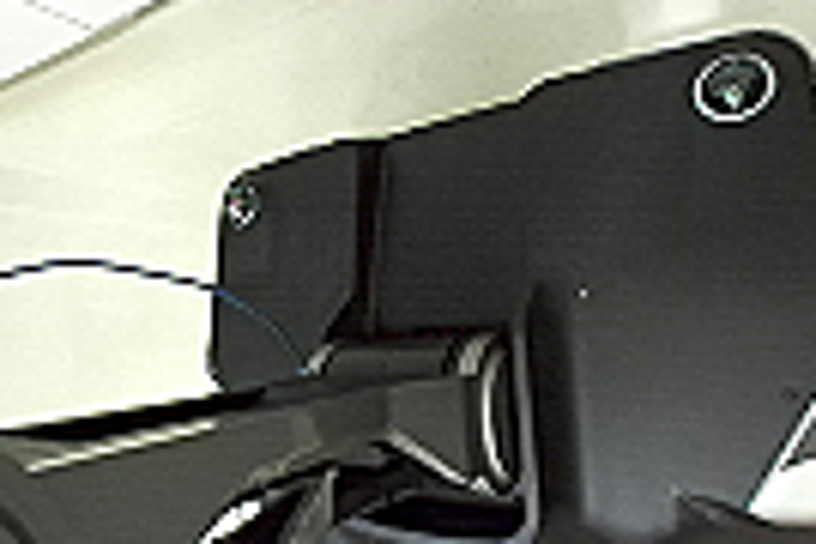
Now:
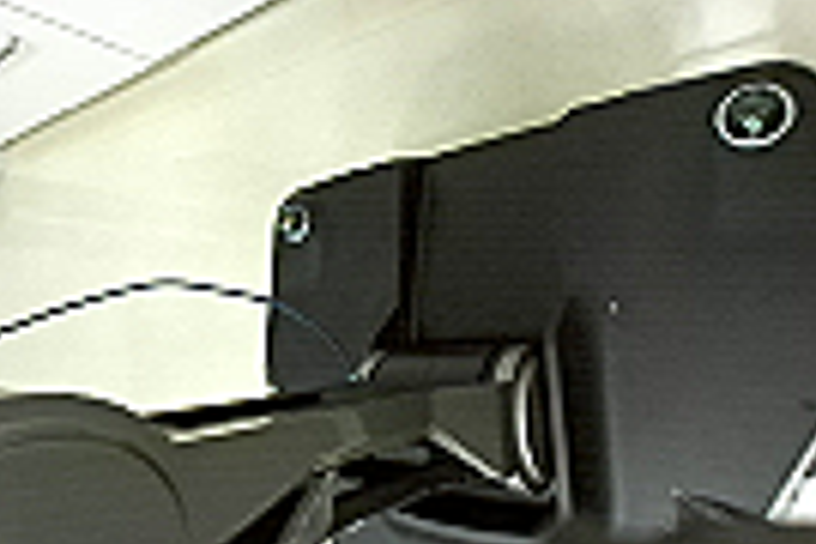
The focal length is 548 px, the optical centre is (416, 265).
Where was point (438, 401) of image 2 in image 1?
[395, 399]
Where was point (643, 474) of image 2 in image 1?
[617, 470]
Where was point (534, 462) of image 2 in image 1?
[500, 461]
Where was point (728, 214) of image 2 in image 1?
[706, 192]
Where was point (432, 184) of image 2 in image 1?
[391, 163]
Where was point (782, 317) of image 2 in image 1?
[763, 301]
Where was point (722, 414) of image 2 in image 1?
[699, 405]
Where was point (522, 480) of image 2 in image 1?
[487, 481]
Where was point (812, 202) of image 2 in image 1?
[794, 178]
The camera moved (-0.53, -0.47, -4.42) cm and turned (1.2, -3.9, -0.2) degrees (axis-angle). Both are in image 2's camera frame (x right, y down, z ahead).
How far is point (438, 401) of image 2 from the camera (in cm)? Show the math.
In image 1: (395, 399)
Lens distortion: small
Without the rotation = (395, 399) rotated by (-1.2, 3.9, 0.2) degrees = (432, 411)
Shift in y = 411 − 401 = 10 px
Pixels from centre = 411 − 265 = 146 px
Depth = (focal length × move down − pixels from centre × move ahead) ÷ shift = (548 × (-0.47) − 146 × (-4.42)) ÷ 10 = (-257.56 − (-645.32)) ÷ 10 = 387.76 ÷ 10 = 38.8 cm
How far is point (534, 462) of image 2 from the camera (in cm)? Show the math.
In image 1: (500, 461)
Lens distortion: small
Without the rotation = (500, 461) rotated by (-1.2, 3.9, 0.2) degrees = (539, 477)
Shift in y = 477 − 462 = 15 px
Pixels from centre = 477 − 265 = 212 px
Depth = (focal length × move down − pixels from centre × move ahead) ÷ shift = (548 × (-0.47) − 212 × (-4.42)) ÷ 15 = (-257.56 − (-937.04)) ÷ 15 = 679.48 ÷ 15 = 45.3 cm
